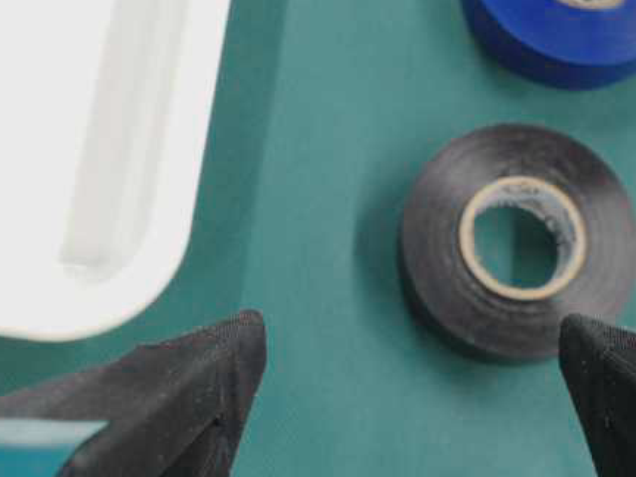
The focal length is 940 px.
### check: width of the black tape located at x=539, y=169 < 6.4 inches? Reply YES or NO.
YES.

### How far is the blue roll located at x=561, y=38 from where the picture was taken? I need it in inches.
I'd estimate 11.3 inches.

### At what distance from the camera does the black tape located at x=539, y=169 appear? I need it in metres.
The black tape located at x=539, y=169 sits about 0.275 metres away.

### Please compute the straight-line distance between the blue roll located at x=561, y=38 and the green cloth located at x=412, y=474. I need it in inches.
Around 5.5 inches.

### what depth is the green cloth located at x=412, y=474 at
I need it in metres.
About 0.268 metres from the camera.

